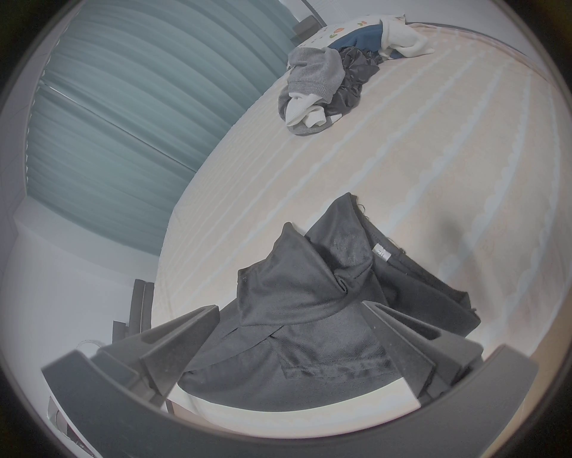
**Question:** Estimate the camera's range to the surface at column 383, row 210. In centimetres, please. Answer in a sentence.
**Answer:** It's about 16.3 cm away.

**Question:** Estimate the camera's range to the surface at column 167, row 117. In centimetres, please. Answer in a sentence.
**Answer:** It's about 93.8 cm away.

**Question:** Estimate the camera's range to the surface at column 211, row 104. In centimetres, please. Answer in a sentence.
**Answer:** It's about 100.5 cm away.

